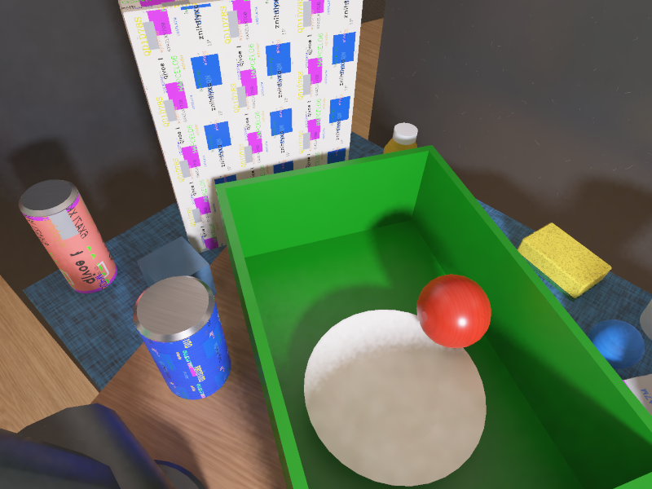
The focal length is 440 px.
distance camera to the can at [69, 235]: 17.6 inches
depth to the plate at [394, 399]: 17.1 inches
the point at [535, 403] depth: 17.2 inches
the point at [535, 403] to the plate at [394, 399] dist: 5.5 inches
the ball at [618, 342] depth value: 17.6 inches
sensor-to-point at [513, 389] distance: 17.9 inches
